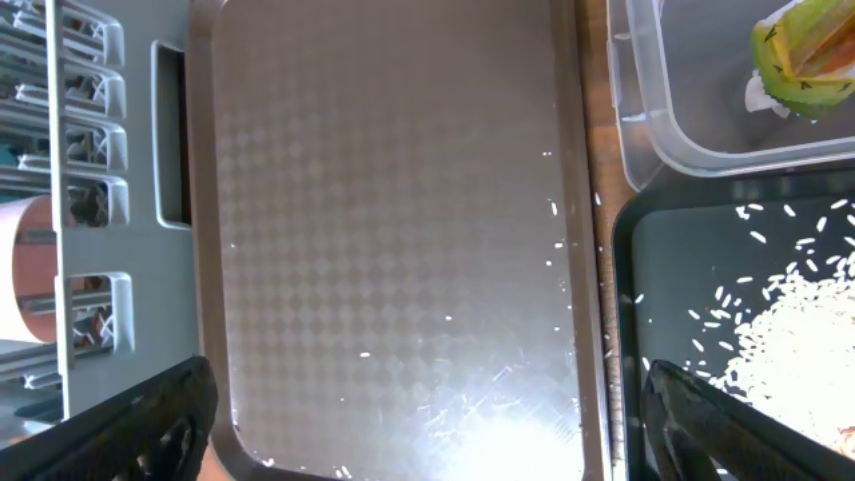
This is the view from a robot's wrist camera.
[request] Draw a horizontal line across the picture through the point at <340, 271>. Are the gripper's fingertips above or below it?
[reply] In the picture, the gripper's fingertips are below the point at <340, 271>.
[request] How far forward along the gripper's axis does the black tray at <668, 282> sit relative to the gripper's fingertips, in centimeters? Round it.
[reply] The black tray at <668, 282>: 13 cm.
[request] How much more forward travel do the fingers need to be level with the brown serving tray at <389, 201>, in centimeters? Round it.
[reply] Looks like 20 cm.
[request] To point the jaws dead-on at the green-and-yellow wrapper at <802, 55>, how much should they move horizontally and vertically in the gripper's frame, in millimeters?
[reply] To center the green-and-yellow wrapper at <802, 55> on the tool axis, the gripper moves 155 mm right and 66 mm up.
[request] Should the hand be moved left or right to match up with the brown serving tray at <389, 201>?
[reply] Pretty sure it's left.
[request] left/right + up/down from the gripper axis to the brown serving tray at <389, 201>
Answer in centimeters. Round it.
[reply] Aligning the claw with the brown serving tray at <389, 201> in the end effector's frame takes 2 cm left and 3 cm down.
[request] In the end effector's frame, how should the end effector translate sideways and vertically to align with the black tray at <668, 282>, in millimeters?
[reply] The in-plane displacement from the gripper axis to the black tray at <668, 282> amounts to 128 mm right and 44 mm down.
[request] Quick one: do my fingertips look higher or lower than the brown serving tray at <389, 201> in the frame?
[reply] In the frame, the fingertips appear lower than the brown serving tray at <389, 201>.
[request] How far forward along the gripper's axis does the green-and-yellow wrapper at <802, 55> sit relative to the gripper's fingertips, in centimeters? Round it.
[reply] Still 12 cm.
